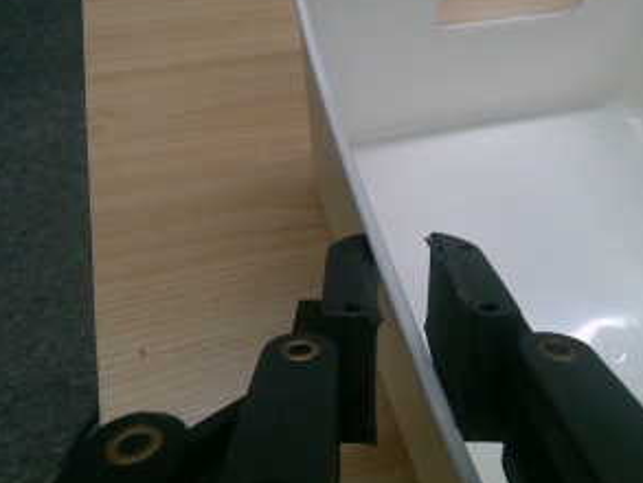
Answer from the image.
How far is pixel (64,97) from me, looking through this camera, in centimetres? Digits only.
107.8
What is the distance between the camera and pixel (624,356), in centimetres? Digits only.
17.2
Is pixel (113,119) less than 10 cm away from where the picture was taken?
No
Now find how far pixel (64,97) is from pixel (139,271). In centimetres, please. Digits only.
106.1
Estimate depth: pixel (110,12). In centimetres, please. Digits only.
27.9
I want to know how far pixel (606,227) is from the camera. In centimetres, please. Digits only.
20.2
